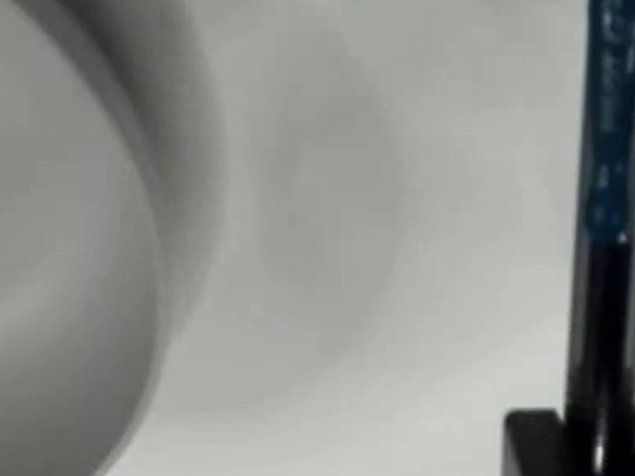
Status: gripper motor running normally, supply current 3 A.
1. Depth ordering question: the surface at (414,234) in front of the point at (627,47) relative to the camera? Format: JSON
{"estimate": false}
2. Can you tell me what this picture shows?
It shows a blurry close-up of a pale grey surface with a smooth, rounded grey-white object on the left and a dark, shiny rod-like part with a blue section on the right.
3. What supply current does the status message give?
The status message gives a supply current of 3 A.
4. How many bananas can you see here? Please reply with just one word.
Zero
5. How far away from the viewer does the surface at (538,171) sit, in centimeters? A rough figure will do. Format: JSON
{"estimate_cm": 32}
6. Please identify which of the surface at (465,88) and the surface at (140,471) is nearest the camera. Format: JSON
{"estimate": "surface at (465,88)"}
